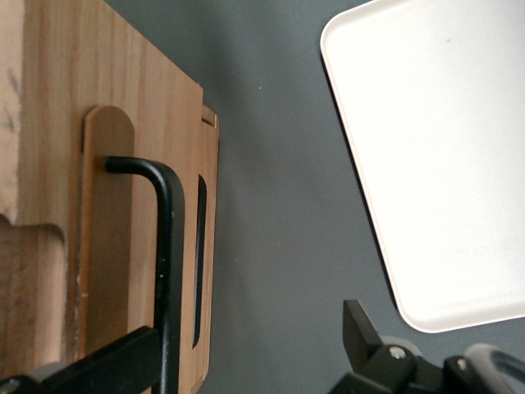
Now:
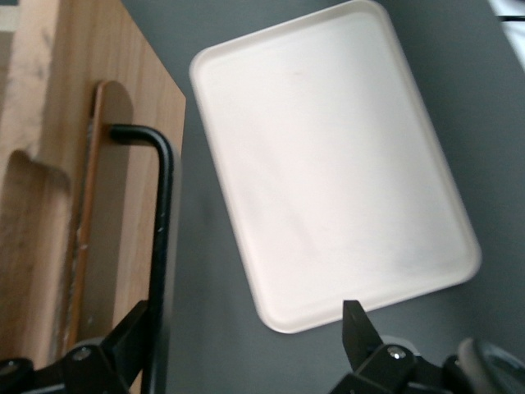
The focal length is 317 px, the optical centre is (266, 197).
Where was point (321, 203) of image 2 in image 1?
[471, 195]
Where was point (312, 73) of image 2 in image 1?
[465, 39]
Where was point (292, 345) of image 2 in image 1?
[432, 345]
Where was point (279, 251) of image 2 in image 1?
[420, 246]
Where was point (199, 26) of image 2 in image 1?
out of view
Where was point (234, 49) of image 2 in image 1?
[367, 13]
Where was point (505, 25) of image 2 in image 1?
out of view
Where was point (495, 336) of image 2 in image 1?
out of view
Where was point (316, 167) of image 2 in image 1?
[466, 153]
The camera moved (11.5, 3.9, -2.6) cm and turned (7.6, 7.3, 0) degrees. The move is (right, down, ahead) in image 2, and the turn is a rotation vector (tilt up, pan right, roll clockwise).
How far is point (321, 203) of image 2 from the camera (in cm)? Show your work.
Same point in image 1: (471, 195)
Lens distortion: small
Without the rotation = (471, 195) rotated by (-7.6, -7.3, 0) degrees = (419, 236)
Shift in x = 419 - 321 = 98 px
Pixels from centre = 419 - 266 = 153 px
Depth = (focal length * move right - pixels from centre * move ahead) / shift = (317 * 11.5 - 153 * (-2.6)) / 98 = (3645.5 - (-397.8)) / 98 = 4043.3 / 98 = 41.3 cm
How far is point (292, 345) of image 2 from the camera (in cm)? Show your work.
Same point in image 1: (432, 345)
Lens distortion: small
Without the rotation = (432, 345) rotated by (-7.6, -7.3, 0) degrees = (393, 389)
Shift in x = 393 - 292 = 101 px
Pixels from centre = 393 - 266 = 127 px
Depth = (focal length * move right - pixels from centre * move ahead) / shift = (317 * 11.5 - 127 * (-2.6)) / 101 = (3645.5 - (-330.2)) / 101 = 3975.7 / 101 = 39.4 cm
